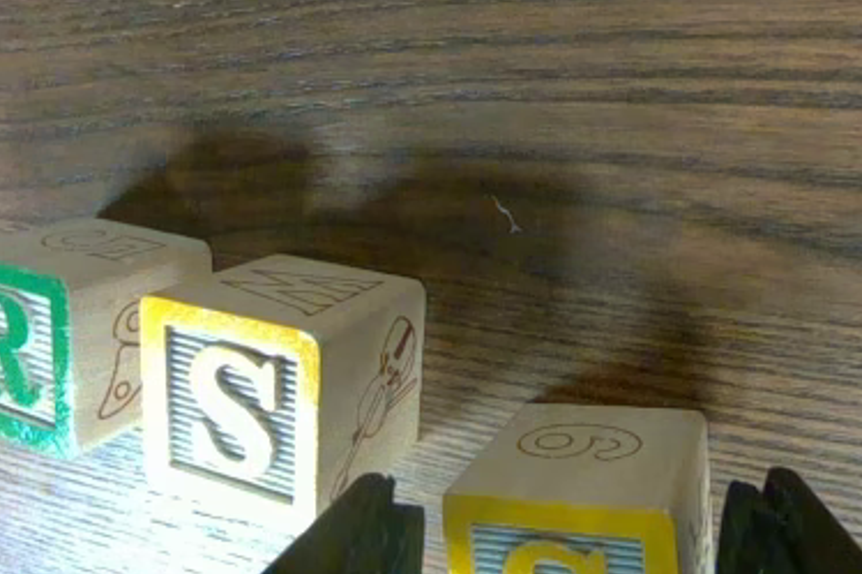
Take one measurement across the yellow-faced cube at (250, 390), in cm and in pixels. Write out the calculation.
Actual size ≈ 4.1 cm
Endpoints: (145, 384), (419, 402)
Size in pixels = sqrt((419 - 145)^2 + (402 - 384)^2) = 275 px
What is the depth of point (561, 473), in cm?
9.2
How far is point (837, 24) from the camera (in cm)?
9.7
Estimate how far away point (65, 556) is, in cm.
16.9
